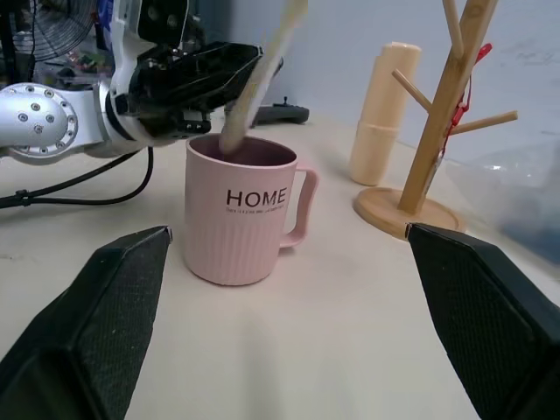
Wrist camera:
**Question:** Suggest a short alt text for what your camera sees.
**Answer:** Robot arm beside a pink mug

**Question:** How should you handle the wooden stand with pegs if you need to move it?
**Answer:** Grip its upright post gently, avoid catching the pegs, and keep its round base level.

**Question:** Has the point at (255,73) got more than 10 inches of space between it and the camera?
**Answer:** No

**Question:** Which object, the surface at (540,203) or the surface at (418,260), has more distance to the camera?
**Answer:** The surface at (540,203)

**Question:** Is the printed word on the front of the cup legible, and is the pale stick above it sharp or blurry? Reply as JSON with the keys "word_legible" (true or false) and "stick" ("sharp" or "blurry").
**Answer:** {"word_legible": true, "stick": "blurry"}

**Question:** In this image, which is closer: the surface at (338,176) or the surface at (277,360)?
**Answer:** The surface at (277,360)

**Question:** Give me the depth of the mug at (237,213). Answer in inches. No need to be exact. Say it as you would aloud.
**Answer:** Nine inches

